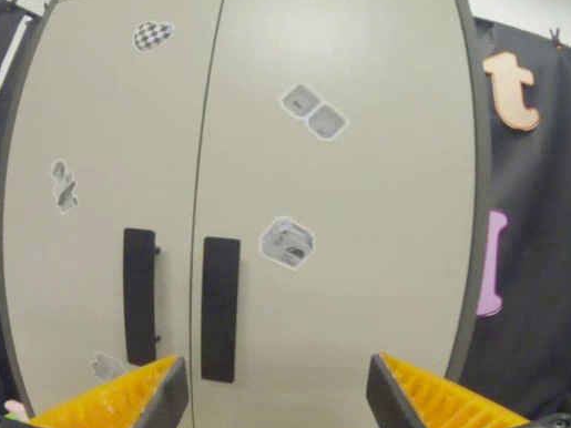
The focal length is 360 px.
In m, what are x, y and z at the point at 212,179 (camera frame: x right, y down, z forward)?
(-0.066, -0.036, 0.314)

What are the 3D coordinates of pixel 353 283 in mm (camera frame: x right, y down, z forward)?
(60, 69, 305)

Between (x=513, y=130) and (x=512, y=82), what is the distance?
17.4 centimetres

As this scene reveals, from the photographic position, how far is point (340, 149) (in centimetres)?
30.6

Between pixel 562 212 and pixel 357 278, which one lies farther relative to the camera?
pixel 562 212

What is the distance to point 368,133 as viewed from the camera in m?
0.30

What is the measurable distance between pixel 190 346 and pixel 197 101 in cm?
27.0

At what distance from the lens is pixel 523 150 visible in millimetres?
800

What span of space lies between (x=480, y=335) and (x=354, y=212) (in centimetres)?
76.6

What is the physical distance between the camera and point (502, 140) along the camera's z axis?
80.6 centimetres

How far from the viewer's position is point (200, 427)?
31.9cm

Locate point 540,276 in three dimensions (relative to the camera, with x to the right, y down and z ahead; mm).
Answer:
(704, 188, 784)

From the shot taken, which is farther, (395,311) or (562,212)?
(562,212)

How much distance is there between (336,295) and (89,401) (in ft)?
0.79

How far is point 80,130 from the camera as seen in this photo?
32.1 cm

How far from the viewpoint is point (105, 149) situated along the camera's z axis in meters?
0.32

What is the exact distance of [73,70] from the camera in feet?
1.06

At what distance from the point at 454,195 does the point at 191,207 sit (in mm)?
239

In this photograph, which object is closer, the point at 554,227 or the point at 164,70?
the point at 164,70

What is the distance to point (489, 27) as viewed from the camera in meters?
0.83

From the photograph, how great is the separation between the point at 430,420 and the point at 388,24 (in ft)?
1.20
